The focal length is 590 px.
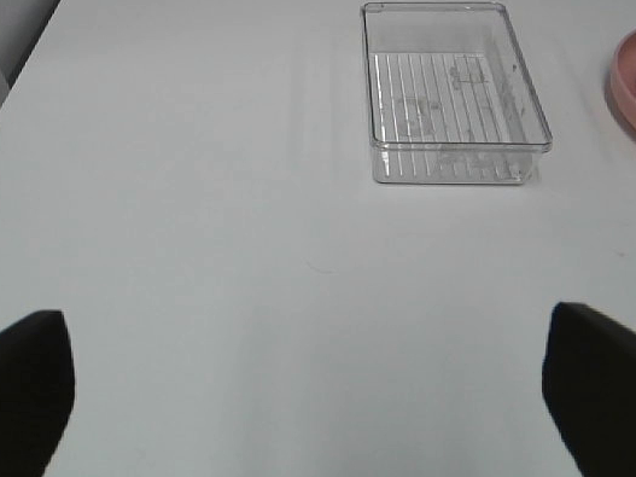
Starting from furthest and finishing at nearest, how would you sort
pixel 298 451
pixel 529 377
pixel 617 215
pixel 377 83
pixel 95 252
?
pixel 377 83 → pixel 617 215 → pixel 95 252 → pixel 529 377 → pixel 298 451

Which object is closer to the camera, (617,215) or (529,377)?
(529,377)

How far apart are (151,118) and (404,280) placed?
0.869 feet

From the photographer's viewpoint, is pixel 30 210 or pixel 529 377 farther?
pixel 30 210

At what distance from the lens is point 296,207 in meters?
0.462

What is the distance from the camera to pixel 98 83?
54.4cm

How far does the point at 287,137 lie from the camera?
1.665 feet

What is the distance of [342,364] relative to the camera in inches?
15.16

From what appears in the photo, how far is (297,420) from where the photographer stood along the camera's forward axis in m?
0.363

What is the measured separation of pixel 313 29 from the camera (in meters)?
0.602

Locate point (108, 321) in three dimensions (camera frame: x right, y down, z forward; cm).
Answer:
(-13.9, 5.5, 39.9)

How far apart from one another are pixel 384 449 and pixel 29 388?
28.1cm

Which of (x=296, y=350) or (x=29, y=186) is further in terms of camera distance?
(x=29, y=186)

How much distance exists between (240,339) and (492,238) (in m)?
0.200

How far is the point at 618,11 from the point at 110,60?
0.530 metres

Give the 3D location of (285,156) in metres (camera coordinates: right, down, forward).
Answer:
(-0.027, -0.069, 0.494)

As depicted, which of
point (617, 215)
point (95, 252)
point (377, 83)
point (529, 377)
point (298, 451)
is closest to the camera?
point (298, 451)

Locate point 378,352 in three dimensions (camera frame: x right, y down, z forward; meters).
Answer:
(0.039, 0.072, 0.390)

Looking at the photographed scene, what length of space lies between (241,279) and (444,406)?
0.156 metres

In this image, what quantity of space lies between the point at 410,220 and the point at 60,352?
362mm

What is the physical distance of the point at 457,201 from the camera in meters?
0.469

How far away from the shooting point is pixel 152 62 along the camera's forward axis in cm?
56.5

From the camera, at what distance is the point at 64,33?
23.25 inches
